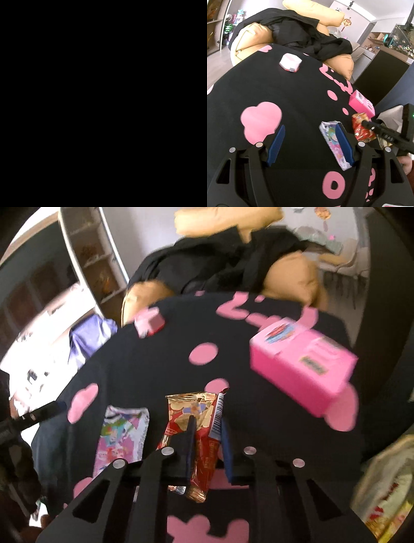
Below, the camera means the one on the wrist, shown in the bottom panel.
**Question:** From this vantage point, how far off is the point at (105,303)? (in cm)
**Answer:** 133.7 centimeters

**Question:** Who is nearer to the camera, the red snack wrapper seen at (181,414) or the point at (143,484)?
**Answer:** the point at (143,484)

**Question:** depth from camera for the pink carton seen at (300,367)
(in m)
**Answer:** 0.129 meters

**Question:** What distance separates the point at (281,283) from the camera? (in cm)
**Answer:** 31.7 centimeters

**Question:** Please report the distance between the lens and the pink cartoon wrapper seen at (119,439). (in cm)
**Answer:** 16.0 centimeters

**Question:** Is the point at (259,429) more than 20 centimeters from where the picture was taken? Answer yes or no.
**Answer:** no

